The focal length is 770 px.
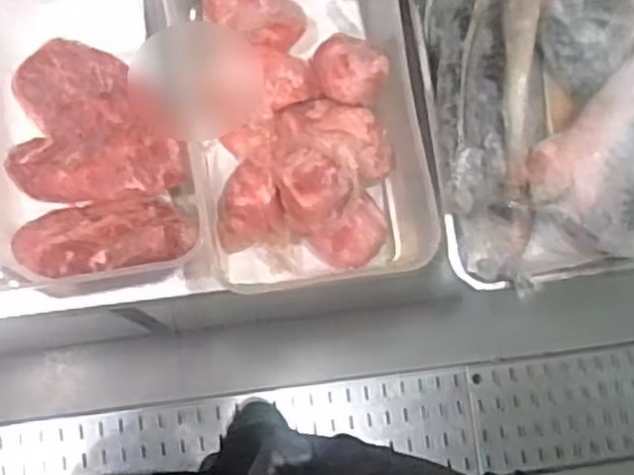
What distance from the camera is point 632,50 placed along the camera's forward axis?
0.604m

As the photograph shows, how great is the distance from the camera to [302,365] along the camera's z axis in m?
1.370

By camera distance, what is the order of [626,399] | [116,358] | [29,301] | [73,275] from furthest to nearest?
1. [626,399]
2. [116,358]
3. [29,301]
4. [73,275]

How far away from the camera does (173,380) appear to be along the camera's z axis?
133.2 centimetres

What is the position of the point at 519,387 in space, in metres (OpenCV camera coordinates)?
(0.379, 0.284, 1.442)

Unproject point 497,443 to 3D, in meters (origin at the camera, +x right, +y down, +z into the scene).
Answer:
(0.339, 0.389, 1.438)

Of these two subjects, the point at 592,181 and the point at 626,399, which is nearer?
the point at 592,181

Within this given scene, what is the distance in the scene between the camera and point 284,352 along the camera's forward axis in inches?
53.34

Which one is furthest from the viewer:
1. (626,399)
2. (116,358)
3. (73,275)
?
(626,399)

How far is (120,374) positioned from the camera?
1.325 metres

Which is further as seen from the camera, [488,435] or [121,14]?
[488,435]

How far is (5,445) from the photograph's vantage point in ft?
4.261

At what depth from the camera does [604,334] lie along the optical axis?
1946 mm

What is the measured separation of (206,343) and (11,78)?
2.610 ft

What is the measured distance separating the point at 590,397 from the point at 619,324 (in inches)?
21.14

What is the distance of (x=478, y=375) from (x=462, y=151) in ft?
3.186

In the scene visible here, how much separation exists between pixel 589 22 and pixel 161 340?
920 mm

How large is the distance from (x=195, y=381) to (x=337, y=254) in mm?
835

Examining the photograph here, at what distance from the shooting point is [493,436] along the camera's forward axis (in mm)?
1438

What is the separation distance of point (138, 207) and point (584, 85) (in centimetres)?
35.6

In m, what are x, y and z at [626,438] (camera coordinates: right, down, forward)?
(0.601, 0.392, 1.488)

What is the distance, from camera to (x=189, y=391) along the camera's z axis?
1.341 meters
